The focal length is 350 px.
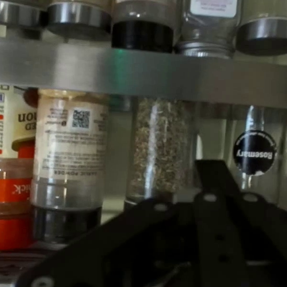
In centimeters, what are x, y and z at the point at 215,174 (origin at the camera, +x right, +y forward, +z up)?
(3.0, 14.7, -1.3)

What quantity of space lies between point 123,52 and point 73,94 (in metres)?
0.039

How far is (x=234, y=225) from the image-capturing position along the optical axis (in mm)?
104

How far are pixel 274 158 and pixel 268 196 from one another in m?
0.027

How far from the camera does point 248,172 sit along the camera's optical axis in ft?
0.800

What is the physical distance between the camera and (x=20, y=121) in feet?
0.711

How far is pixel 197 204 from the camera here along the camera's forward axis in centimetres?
12.3

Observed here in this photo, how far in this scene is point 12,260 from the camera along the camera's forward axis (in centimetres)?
23.7

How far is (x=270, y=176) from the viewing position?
244 millimetres

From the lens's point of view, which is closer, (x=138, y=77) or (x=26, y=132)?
(x=138, y=77)

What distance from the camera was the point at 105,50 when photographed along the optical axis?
0.616 feet

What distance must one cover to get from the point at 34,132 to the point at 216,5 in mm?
144

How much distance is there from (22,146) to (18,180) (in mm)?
23

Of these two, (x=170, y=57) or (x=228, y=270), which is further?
(x=170, y=57)

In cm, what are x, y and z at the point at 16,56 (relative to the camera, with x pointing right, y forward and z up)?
(-6.6, 18.2, 4.5)

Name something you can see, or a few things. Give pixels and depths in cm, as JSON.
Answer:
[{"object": "Rosemary jar", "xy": [259, 127], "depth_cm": 24.2}, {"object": "black-capped bottle", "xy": [69, 158], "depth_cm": 20.2}, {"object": "steel rail", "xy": [170, 72], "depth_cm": 19.3}, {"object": "red-capped bottle", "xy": [0, 188], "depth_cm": 21.9}, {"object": "herb jar", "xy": [157, 148], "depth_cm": 20.4}]

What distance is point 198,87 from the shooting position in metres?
0.195

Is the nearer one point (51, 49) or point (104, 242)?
point (104, 242)
